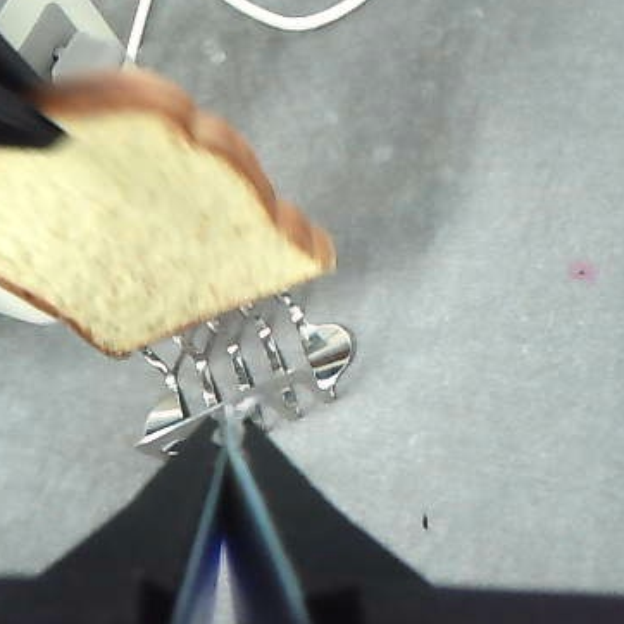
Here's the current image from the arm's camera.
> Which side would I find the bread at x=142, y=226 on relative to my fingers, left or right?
left
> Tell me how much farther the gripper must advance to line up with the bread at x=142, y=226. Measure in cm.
about 12.8 centimeters
